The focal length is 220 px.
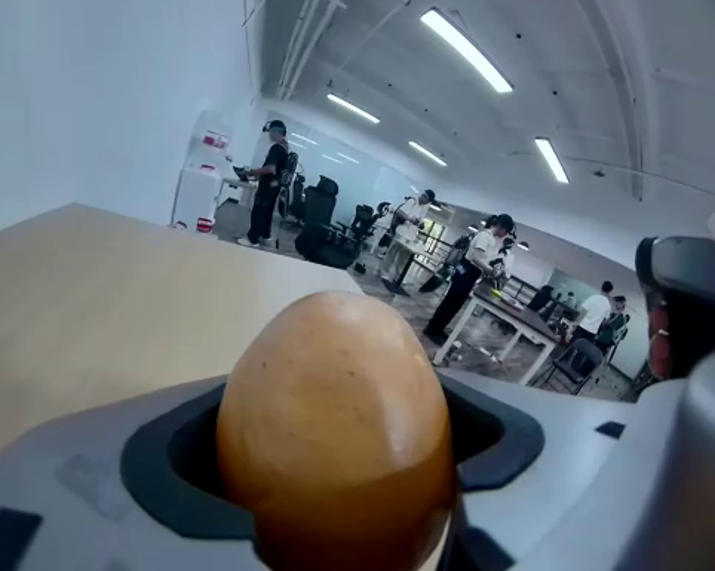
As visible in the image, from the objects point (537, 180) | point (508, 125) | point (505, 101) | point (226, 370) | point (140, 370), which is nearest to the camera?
point (140, 370)

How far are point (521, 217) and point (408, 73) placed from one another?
341.5cm

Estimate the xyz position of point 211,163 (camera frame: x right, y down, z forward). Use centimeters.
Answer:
(-107.6, -89.4, 131.5)

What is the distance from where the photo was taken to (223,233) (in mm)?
2532

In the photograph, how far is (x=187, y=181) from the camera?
124.6 cm

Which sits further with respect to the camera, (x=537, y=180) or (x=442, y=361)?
(x=537, y=180)

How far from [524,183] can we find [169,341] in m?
5.528

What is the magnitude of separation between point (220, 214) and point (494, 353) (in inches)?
177.61

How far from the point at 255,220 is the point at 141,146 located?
1.930 metres

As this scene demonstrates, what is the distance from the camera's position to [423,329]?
246.9 cm

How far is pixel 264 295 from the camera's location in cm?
47.3

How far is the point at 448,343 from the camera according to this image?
5.902ft

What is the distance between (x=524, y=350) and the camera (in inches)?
122.64

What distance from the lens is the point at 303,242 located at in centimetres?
198.4

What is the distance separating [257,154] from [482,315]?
220.42 inches

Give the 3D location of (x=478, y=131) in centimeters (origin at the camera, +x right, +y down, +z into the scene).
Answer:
(260.5, -314.3, 381.1)

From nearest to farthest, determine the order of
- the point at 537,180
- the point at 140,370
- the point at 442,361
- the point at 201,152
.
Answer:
the point at 140,370 < the point at 201,152 < the point at 442,361 < the point at 537,180

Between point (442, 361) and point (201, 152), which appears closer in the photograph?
point (201, 152)

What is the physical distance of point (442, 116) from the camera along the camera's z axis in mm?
3869

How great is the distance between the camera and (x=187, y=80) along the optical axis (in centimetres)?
70.8

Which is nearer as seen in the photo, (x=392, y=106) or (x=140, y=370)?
(x=140, y=370)

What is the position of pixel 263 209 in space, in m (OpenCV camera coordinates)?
(-1.132, -0.909, 2.464)

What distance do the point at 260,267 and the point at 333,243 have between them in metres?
1.896
